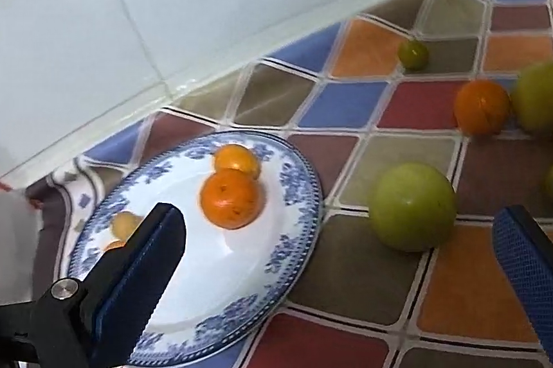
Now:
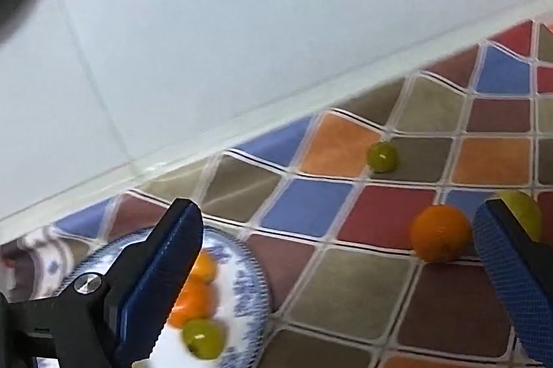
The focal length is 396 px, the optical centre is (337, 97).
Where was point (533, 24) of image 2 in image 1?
out of view
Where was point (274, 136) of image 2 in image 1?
[305, 44]
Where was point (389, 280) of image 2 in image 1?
[436, 158]
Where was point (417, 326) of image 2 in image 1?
[471, 196]
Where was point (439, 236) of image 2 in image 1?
[481, 106]
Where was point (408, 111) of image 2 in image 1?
[432, 16]
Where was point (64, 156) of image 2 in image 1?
[94, 82]
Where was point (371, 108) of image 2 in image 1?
[396, 15]
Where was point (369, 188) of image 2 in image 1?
[403, 84]
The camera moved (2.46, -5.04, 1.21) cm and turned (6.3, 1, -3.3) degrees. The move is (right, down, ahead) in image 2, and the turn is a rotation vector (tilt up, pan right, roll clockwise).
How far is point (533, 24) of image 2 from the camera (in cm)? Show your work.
Same point in image 1: out of view, so can't triangulate
Estimated depth ~ 49.0 cm
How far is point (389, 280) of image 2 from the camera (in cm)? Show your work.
Same point in image 1: (436, 158)
Lens distortion: too large to triangulate
Estimated depth ~ 24.8 cm
